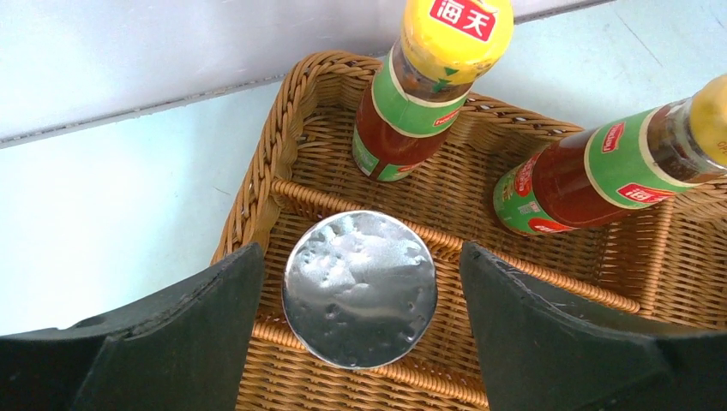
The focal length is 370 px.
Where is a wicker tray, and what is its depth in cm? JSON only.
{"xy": [642, 265], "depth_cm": 24.8}
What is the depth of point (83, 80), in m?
0.25
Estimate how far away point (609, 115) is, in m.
0.32
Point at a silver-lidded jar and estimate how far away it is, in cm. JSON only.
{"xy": [359, 282], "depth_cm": 13.2}
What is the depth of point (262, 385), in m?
0.26
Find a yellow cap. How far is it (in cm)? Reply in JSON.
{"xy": [455, 30], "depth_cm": 10.7}
